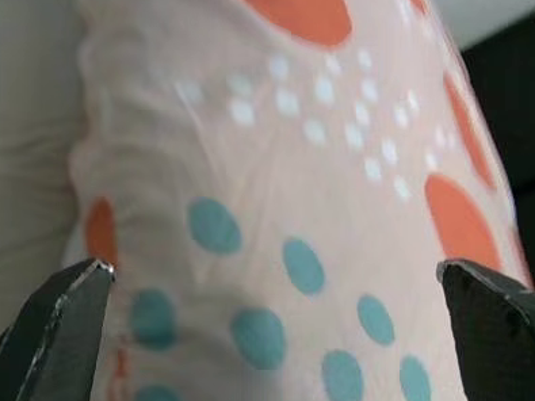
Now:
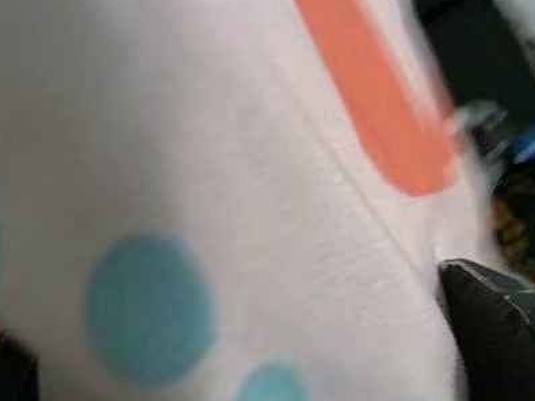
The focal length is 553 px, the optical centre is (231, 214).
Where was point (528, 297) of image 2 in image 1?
on the gripper
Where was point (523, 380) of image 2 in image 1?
on the gripper
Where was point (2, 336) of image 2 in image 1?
on the gripper
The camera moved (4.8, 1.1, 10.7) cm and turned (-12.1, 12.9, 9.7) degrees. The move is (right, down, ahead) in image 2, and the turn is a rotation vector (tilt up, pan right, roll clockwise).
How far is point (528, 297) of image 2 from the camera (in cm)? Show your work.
In image 1: it moves with the camera, so can't triangulate
Depth by eye ≈ 8.0 cm
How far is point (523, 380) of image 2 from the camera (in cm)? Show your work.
In image 1: it moves with the camera, so can't triangulate
Depth by eye ≈ 7.3 cm
